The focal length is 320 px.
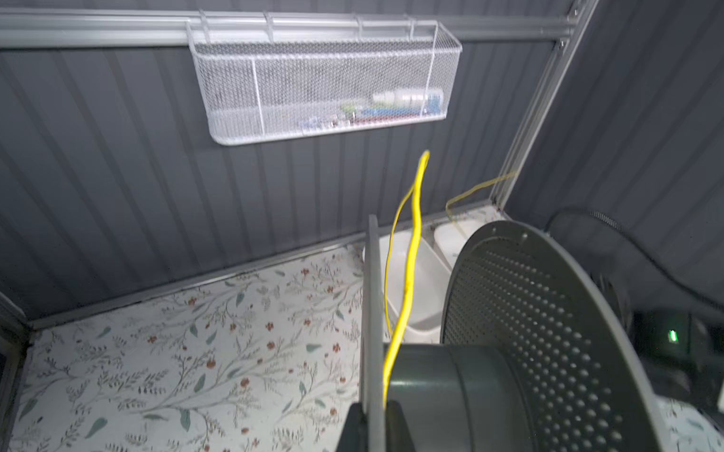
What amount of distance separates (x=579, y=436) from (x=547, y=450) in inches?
0.71

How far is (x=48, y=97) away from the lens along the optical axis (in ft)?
1.473

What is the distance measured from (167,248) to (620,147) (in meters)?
0.983

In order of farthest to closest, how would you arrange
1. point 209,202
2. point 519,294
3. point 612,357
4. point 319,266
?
point 319,266
point 209,202
point 519,294
point 612,357

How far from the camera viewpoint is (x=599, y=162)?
2.378ft

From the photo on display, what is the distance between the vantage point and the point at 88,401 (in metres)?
0.529

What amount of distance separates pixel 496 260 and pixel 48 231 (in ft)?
2.351

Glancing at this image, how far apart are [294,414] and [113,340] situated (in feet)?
1.202

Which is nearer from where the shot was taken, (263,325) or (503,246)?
(503,246)

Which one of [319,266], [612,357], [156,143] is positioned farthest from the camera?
[319,266]

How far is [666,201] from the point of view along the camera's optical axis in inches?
24.45

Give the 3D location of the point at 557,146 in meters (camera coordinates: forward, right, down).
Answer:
(0.814, 0.506, -0.191)

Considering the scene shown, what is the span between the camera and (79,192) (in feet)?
1.762

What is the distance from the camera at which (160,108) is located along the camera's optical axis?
0.508 m

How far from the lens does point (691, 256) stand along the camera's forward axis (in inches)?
23.63

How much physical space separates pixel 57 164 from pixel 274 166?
32.3 cm

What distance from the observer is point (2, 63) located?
0.413 meters

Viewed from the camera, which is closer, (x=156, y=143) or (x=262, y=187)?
(x=156, y=143)

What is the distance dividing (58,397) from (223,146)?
472 mm

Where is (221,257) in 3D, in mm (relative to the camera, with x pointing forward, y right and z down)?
(742, -321, 70)

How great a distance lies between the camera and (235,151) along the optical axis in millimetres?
601

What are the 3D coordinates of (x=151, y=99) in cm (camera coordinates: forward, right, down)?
(49.8, -31.6, -17.7)

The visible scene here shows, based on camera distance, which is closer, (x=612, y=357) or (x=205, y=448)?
(x=612, y=357)
